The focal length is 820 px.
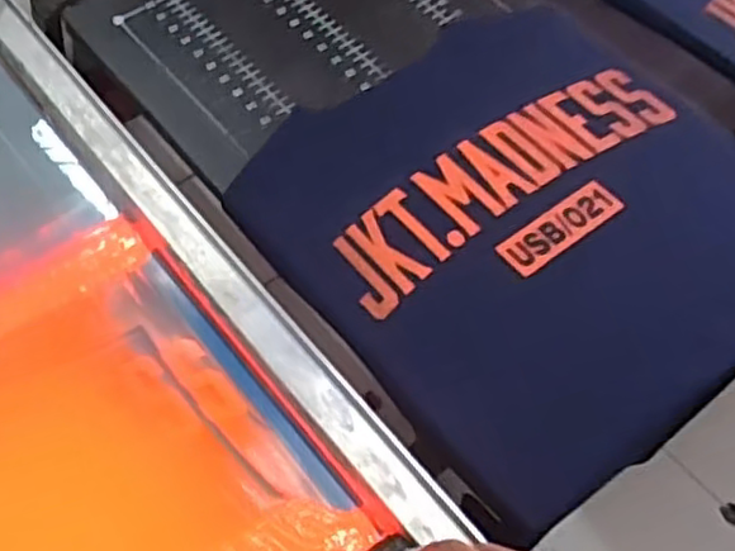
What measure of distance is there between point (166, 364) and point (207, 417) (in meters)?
0.049

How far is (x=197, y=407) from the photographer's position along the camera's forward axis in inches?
22.24

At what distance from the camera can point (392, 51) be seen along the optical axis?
0.771 m

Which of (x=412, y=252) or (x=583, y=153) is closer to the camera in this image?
(x=412, y=252)

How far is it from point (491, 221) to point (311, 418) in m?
0.241

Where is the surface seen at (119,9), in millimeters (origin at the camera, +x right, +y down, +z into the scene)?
(-233, -254, 738)

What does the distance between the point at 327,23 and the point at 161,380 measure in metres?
0.391

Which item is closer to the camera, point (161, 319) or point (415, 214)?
point (161, 319)

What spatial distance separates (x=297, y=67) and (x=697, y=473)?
1078 millimetres

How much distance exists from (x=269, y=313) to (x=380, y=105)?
0.245 metres

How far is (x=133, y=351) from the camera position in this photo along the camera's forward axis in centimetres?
57.4

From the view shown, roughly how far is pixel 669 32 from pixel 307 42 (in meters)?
0.351

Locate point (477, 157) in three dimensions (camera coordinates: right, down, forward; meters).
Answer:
(0.087, -0.100, 0.725)

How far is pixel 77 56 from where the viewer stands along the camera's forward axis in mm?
708

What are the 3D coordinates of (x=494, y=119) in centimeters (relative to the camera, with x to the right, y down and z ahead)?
(10.4, -13.6, 74.8)

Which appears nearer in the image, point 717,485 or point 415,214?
point 415,214

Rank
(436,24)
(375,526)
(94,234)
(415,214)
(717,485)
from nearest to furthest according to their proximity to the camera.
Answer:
1. (375,526)
2. (94,234)
3. (415,214)
4. (436,24)
5. (717,485)

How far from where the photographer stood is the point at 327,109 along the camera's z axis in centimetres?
72.5

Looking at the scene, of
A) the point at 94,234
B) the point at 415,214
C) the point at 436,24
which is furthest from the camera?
the point at 436,24

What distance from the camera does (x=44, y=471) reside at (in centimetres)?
52.1

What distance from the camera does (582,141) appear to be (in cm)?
75.5

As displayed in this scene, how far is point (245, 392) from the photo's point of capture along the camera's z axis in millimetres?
573

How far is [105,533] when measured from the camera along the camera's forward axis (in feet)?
1.677
